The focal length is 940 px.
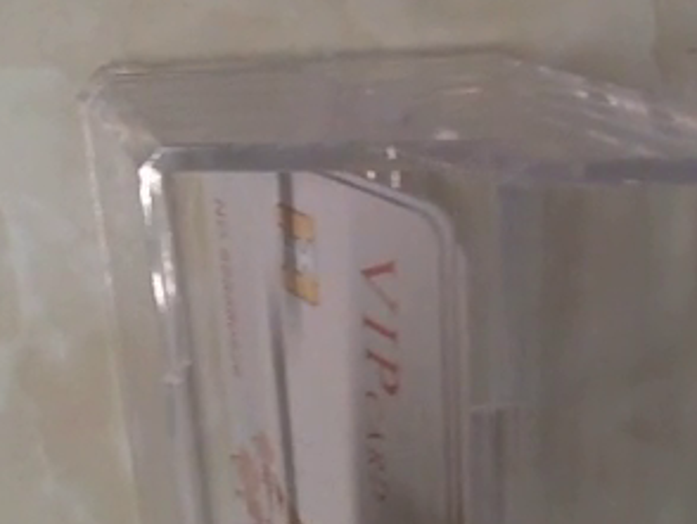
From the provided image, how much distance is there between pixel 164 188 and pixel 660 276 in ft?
0.255

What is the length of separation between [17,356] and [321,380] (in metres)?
0.060

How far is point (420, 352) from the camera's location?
0.094 m

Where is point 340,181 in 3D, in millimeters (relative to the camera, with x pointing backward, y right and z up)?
(-100, -1, 9)

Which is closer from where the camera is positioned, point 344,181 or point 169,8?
point 344,181

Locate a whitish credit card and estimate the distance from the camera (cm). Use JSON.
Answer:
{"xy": [392, 382], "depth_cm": 10.0}

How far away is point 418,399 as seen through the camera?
9.6cm

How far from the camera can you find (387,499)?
0.107 meters

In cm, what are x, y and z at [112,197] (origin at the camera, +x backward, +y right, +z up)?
(-14.0, -3.5, 1.0)

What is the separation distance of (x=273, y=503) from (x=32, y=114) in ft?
0.217

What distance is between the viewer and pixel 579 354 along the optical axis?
0.150 metres

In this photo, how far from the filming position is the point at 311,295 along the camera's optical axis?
11.1 centimetres

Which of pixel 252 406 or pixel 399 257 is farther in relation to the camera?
pixel 252 406

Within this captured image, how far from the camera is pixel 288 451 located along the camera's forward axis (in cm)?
12.8

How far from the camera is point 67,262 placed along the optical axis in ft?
0.471

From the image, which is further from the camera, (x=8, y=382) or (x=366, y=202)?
(x=8, y=382)

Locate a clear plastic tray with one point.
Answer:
(688, 157)

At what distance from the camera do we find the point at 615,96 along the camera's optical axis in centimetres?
13.5
